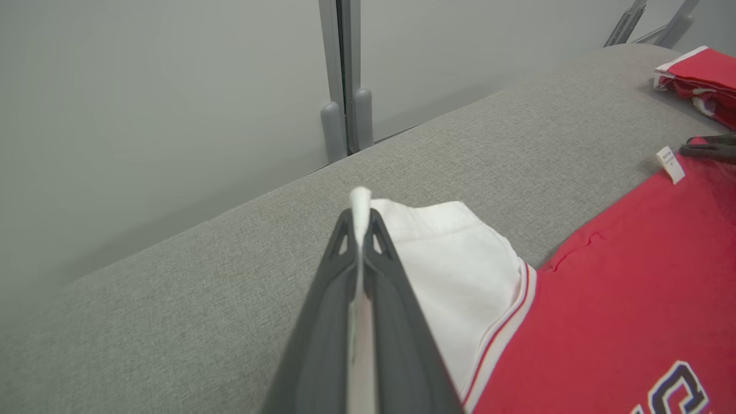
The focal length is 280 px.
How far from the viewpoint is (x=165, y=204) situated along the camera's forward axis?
0.503m

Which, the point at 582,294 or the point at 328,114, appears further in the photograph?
the point at 328,114

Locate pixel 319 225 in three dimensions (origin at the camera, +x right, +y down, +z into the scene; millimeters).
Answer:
(-43, 26, 246)

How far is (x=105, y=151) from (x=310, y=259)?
0.386m

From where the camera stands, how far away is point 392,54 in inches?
21.67

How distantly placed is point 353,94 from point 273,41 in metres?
0.197

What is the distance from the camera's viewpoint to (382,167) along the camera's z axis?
0.289m

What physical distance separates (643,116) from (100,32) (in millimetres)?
627

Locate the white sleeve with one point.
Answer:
(455, 259)

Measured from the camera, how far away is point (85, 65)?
0.311 meters

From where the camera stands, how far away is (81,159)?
377mm

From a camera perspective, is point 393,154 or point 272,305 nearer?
point 272,305

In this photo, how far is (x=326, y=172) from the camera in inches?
11.48

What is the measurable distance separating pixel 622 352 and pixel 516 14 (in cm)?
73.0

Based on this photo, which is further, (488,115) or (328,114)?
(328,114)

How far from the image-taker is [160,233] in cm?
53.8

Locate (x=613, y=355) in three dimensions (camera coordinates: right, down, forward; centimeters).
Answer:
(15.2, 10.0, 16.8)

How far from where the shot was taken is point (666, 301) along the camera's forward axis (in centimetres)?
18.5
